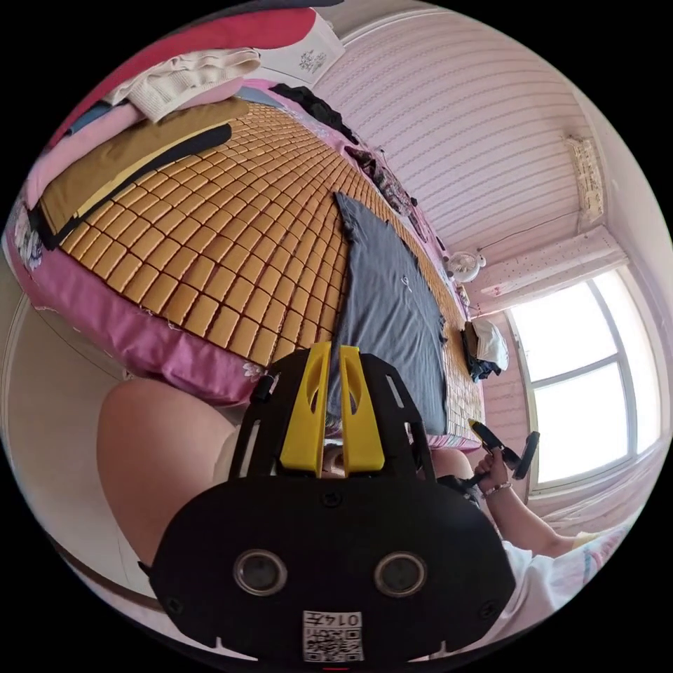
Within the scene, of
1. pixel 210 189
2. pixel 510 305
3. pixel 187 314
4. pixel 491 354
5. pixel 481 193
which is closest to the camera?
pixel 187 314

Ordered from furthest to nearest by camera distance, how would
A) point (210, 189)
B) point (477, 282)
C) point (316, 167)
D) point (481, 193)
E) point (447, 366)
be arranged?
point (477, 282)
point (481, 193)
point (447, 366)
point (316, 167)
point (210, 189)

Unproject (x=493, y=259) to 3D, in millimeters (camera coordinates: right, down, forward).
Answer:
(1842, -988, 1800)

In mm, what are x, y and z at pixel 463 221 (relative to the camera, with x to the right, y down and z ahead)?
(1288, -1258, 1588)

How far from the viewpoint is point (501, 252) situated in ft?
5.547

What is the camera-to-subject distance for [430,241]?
1193 millimetres

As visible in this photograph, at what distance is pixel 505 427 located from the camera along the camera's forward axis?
1.336 metres

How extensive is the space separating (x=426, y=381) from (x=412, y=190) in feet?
6.206

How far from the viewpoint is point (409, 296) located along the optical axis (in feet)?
1.760

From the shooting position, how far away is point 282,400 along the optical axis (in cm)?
8.0

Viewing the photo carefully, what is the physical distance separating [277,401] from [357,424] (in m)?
0.035

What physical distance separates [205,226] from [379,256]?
39.0 cm

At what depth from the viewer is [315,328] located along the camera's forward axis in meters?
0.251

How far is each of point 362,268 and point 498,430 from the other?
2010mm

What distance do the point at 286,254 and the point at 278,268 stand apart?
0.029m

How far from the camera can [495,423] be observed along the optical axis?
1.427m

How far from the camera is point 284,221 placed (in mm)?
257

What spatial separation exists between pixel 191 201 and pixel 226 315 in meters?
0.162

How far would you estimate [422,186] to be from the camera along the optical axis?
140.6 centimetres

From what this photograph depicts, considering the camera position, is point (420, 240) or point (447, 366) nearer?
point (447, 366)

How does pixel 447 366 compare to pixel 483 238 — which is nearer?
pixel 447 366

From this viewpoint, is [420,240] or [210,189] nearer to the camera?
[210,189]

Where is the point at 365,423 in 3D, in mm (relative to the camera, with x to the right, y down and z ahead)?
(10, 32, 74)
